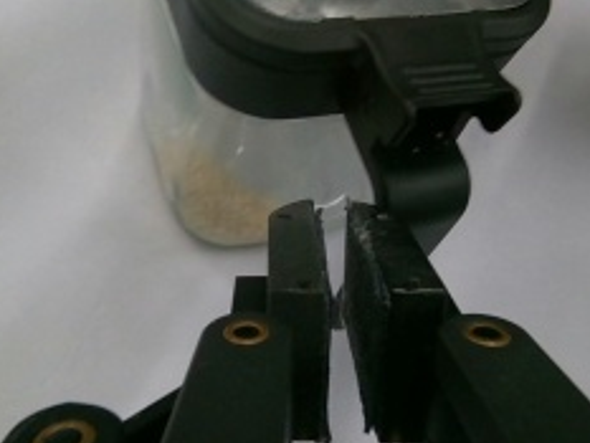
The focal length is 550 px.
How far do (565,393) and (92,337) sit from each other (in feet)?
0.389

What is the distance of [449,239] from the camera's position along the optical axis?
19.4cm

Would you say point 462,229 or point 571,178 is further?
point 571,178

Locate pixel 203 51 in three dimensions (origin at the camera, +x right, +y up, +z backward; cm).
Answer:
(-1.7, 3.1, -10.1)

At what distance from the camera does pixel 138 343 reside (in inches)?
5.77

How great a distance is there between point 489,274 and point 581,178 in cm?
7.0

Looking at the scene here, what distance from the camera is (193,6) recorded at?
0.097 m

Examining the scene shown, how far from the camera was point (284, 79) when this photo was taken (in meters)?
0.103

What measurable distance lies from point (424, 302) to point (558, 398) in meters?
0.020

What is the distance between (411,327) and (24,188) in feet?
0.419

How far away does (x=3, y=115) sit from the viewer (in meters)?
0.167

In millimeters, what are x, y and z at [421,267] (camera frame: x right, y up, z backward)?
(18, -7, -81)

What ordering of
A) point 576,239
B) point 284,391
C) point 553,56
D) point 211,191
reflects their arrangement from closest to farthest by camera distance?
point 284,391 < point 211,191 < point 576,239 < point 553,56

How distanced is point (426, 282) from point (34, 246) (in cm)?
11.7

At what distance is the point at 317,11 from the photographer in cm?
10.2

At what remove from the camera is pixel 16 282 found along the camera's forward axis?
0.145 m

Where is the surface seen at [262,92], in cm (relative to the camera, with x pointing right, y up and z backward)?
(-0.6, 2.4, -10.5)

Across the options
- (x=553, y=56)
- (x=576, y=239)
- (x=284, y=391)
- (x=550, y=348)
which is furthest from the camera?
(x=553, y=56)

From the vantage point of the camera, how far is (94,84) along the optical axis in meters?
0.181

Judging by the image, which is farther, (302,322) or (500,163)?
(500,163)

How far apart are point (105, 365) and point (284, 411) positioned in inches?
3.85

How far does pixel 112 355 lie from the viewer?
14.3 cm

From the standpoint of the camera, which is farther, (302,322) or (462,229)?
(462,229)
